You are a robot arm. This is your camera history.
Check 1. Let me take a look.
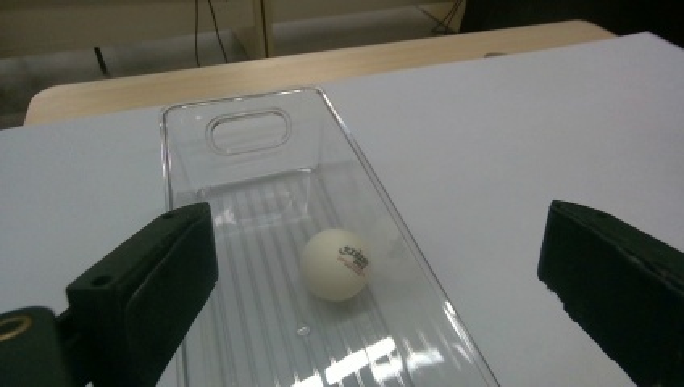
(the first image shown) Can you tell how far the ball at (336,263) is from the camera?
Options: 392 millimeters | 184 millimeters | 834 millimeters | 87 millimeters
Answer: 184 millimeters
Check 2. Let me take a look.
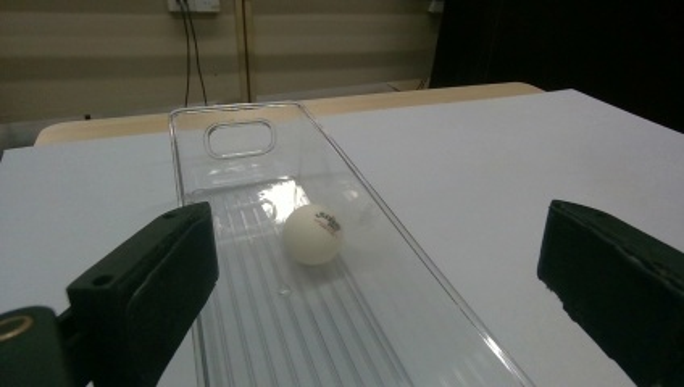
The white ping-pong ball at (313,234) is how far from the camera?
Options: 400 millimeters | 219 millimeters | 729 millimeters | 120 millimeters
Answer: 219 millimeters
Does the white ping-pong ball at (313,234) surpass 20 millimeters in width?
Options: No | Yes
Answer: Yes
